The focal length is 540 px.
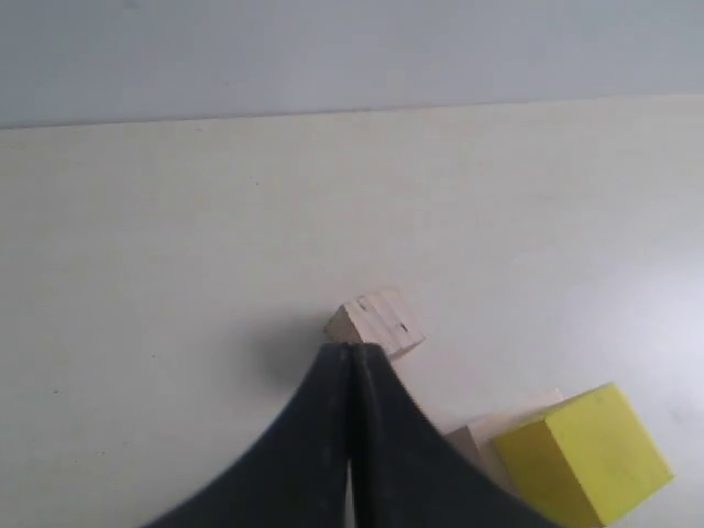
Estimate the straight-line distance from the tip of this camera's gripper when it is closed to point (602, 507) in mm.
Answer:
238

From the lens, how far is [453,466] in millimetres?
72

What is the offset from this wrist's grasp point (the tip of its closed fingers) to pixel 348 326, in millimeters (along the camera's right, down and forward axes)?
(-3, 33, 285)

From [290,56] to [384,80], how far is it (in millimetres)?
112

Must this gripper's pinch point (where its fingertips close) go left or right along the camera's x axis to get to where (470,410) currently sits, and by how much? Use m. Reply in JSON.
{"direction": "right", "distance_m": 0.097}

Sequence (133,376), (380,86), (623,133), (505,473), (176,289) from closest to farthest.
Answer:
(505,473), (133,376), (176,289), (380,86), (623,133)

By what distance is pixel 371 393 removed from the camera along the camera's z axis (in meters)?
0.093

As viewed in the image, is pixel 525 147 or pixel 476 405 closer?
pixel 476 405

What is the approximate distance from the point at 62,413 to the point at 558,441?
1.010ft

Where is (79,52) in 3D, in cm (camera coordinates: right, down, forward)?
(-19.7, -13.6, 39.8)

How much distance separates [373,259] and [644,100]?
0.506 meters

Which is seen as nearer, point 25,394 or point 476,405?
point 25,394

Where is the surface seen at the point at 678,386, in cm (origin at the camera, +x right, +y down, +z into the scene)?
(31.3, 14.0, 52.2)

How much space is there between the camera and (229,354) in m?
0.408

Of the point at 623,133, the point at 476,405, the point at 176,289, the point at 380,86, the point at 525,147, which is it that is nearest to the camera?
the point at 176,289

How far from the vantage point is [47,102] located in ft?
1.422

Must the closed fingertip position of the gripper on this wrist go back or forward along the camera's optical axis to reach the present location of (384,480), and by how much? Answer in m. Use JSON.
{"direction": "back", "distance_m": 0.051}

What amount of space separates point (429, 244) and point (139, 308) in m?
0.262

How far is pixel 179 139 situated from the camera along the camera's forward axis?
49.1 centimetres

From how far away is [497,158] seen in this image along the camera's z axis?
60.5 cm

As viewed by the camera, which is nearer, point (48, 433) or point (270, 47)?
point (48, 433)

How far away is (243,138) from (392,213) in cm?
15.9

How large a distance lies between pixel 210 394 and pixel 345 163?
0.255m

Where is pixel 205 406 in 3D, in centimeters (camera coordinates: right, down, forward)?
(-10.3, 11.8, 38.6)

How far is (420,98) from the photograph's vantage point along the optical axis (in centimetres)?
58.9

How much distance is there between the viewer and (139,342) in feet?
1.292

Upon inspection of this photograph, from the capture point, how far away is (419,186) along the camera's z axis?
0.550 metres
